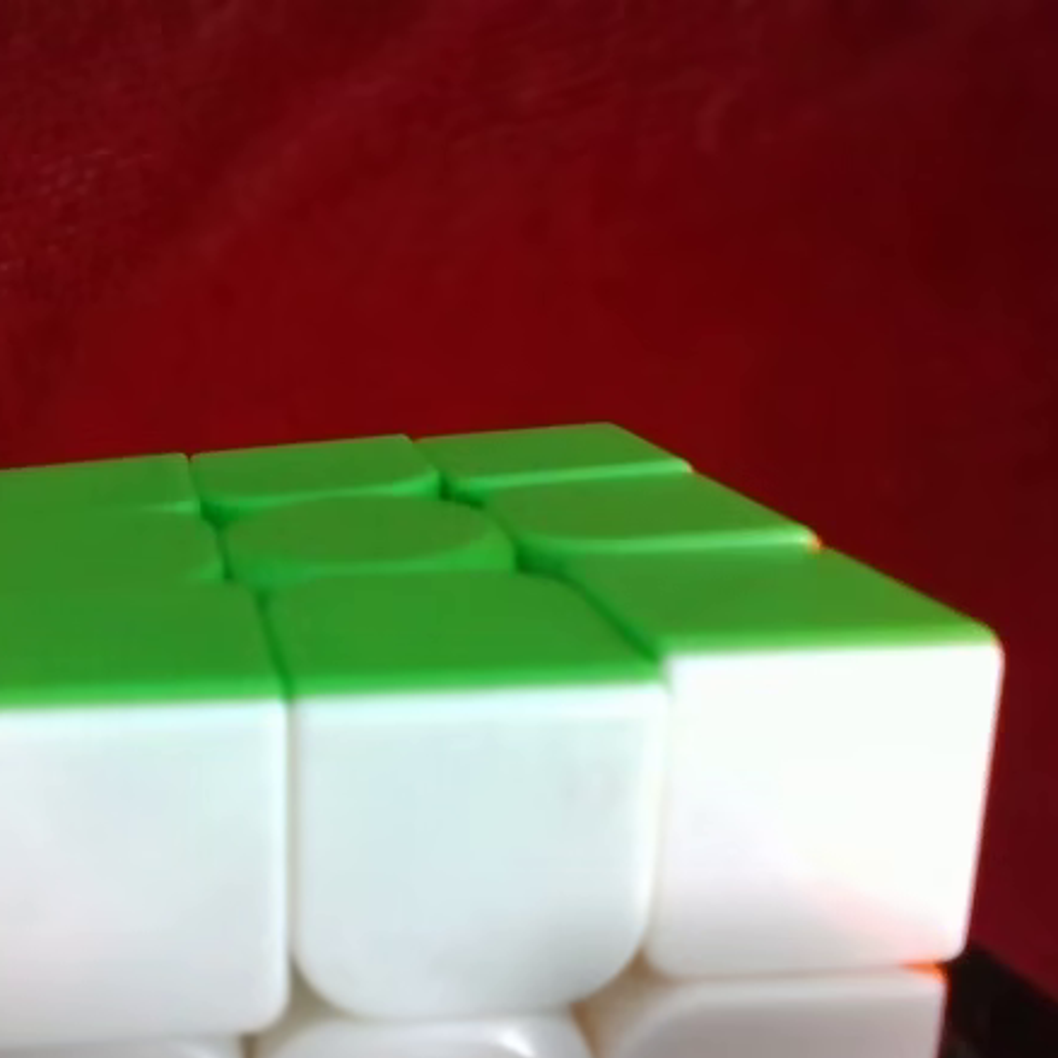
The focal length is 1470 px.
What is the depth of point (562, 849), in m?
0.072
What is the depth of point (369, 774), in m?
0.069
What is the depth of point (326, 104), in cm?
23.5
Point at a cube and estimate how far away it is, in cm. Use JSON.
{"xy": [478, 729], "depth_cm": 6.9}
